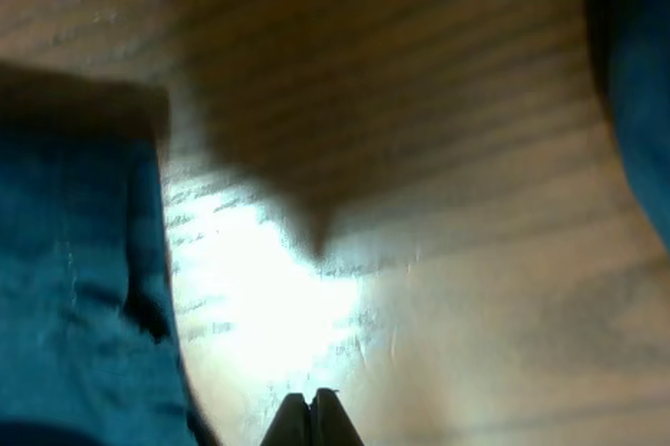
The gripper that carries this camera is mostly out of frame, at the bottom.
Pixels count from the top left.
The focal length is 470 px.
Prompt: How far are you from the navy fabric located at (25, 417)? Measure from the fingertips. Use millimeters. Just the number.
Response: 98

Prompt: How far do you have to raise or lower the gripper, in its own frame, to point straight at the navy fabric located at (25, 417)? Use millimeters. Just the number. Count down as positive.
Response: 32

